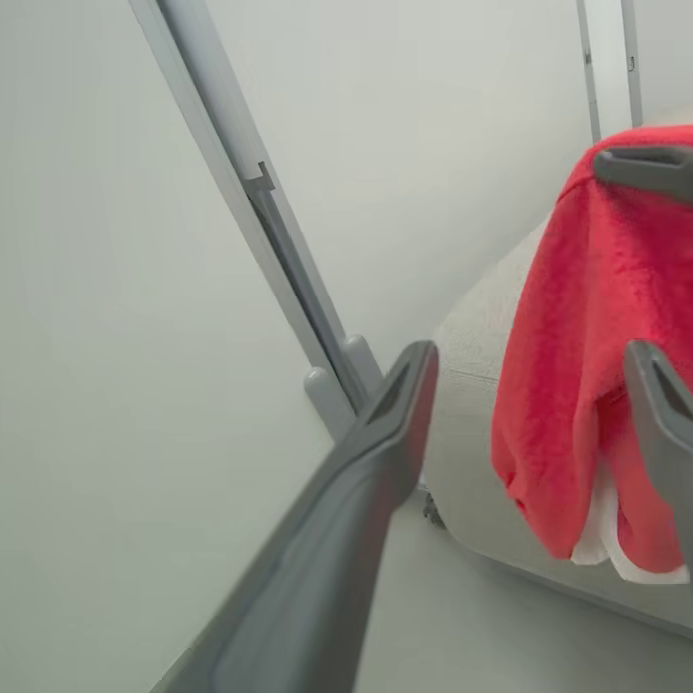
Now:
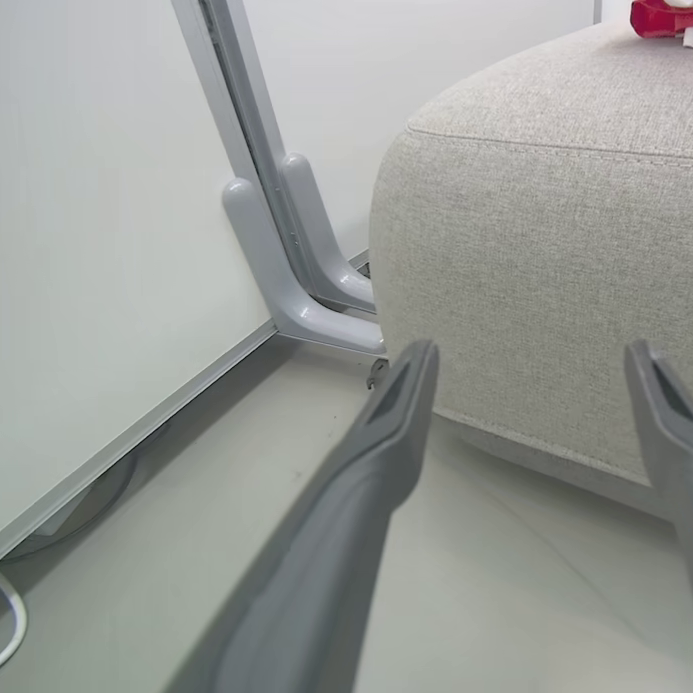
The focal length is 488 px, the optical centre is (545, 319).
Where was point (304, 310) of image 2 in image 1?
hidden
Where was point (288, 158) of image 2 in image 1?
[348, 339]
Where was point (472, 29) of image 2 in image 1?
[486, 186]
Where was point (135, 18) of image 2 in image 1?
[237, 282]
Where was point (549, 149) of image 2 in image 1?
hidden
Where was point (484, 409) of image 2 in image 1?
[505, 551]
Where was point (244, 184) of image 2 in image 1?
[319, 371]
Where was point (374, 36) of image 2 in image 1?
[406, 225]
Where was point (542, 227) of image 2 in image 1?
hidden
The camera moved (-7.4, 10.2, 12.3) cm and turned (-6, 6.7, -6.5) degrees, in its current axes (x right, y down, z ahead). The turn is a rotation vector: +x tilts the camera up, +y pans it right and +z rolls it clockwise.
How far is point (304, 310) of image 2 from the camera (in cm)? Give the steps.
In image 1: hidden, so can't triangulate
Estimated depth ≈ 58.0 cm
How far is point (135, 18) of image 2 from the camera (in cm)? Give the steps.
In image 1: (237, 282)
Lens distortion: too large to triangulate
Estimated depth ≈ 37.6 cm
